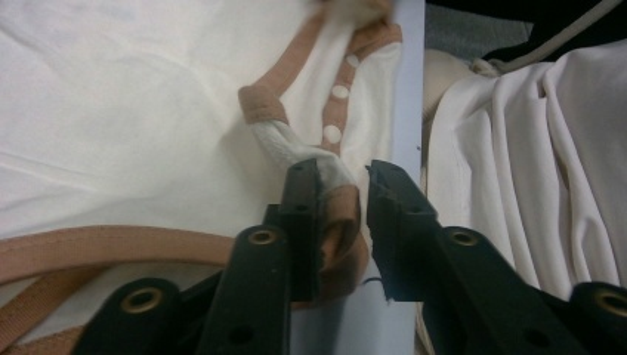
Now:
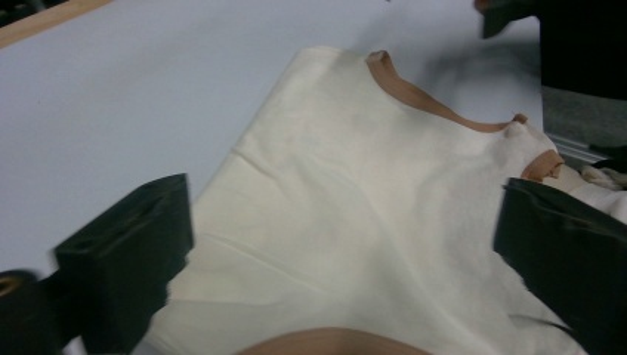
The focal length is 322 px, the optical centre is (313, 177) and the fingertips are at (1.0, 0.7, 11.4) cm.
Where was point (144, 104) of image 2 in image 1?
out of view
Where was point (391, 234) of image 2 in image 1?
[226, 120]
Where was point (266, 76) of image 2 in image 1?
out of view
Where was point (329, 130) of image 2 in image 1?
[152, 3]
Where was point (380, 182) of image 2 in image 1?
[220, 61]
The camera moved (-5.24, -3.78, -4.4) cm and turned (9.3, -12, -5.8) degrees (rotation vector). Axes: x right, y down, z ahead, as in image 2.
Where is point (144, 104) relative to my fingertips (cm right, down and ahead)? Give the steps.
In image 1: out of view, so can't triangulate
Depth ≈ 26.7 cm
Right of the camera ≈ -14.2 cm
Down from the camera ≈ -6.2 cm
Offset = (right, down, depth) − fingertips = (-14.2, -6.2, 26.7) − (1.0, 0.7, 11.4) = (-15.2, -6.9, 15.3) cm
If I closed now, would that point be between the fingertips? no
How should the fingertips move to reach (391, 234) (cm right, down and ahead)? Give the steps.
In image 1: (226, 120)
Lens distortion: small
With the camera's turn undone = (226, 120) rotated by (-9.3, 12, 5.8) degrees = (300, 169)
Shift in x = 300 − 391 = -91 px
Pixels from centre = 300 − 313 = -13 px
Depth = (focal length × move right − pixels from centre × move ahead) ÷ shift = (322 × (-5.24) − (-13) × (-4.4)) ÷ (-91) = (-1687.28 − 57.2) ÷ (-91) = -1744.48 ÷ (-91) = 19.2 cm
Right of the camera = (x − centre x) × depth ÷ focal length = (391 − 313) × 19.2 ÷ 322 = 4.7 cm
Down from the camera = (y − centre y) × depth ÷ focal length = (234 − 177) × 19.2 ÷ 322 = 3.4 cm
Offset = (right, down, depth) − fingertips = (4.7, 3.4, 19.2) − (1.0, 0.7, 11.4) = (3.7, 2.7, 7.8) cm
If I closed now, would that point be between the fingertips? no
